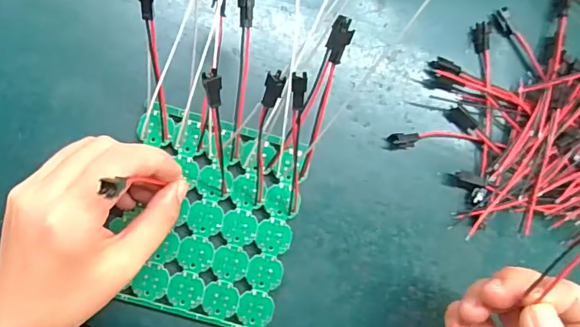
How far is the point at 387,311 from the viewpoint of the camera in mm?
323

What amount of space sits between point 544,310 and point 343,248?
4.40 inches

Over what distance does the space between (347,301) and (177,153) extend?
14.3 centimetres

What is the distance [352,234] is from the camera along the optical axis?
32.1cm

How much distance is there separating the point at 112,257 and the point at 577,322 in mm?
224

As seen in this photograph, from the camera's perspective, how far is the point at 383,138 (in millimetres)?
329

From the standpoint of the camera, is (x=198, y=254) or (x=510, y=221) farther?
(x=510, y=221)

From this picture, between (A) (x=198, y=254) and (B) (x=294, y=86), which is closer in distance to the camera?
(B) (x=294, y=86)

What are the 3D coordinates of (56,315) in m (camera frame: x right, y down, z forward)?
(-0.115, 0.075, 0.225)

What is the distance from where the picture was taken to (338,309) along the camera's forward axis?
1.039 ft

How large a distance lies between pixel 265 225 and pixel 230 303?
51mm

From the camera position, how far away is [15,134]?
280 mm

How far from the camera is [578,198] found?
1.100 feet

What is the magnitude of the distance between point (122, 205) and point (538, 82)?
27.6 cm

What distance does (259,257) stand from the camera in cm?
29.7

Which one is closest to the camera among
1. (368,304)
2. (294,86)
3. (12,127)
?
(294,86)

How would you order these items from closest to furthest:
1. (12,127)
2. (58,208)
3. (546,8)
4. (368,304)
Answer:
(58,208), (12,127), (368,304), (546,8)

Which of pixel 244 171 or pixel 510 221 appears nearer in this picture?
pixel 244 171

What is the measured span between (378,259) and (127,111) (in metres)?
0.184

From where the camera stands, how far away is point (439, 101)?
1.102 feet

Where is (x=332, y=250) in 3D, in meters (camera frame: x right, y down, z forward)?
(0.025, 0.055, 0.317)

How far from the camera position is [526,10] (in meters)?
0.355

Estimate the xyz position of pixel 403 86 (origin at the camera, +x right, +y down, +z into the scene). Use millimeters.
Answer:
(72, -51, 332)
